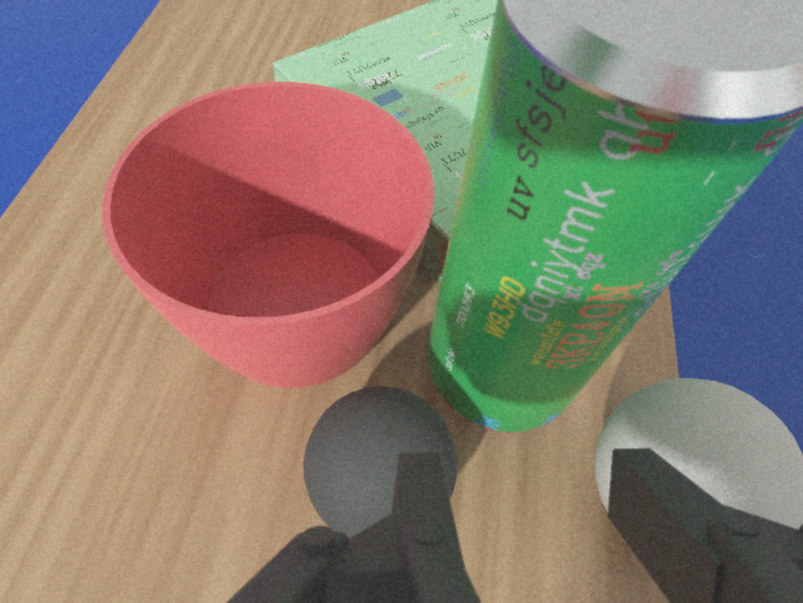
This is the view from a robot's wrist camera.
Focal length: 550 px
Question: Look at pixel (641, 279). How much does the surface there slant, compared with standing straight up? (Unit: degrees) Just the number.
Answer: 0

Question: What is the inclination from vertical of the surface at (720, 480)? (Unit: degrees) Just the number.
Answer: 66

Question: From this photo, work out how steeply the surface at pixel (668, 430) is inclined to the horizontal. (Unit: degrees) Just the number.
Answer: 37

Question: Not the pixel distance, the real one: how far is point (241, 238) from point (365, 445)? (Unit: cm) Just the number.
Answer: 10.7

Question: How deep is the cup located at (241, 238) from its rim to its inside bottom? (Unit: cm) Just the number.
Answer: 6.0

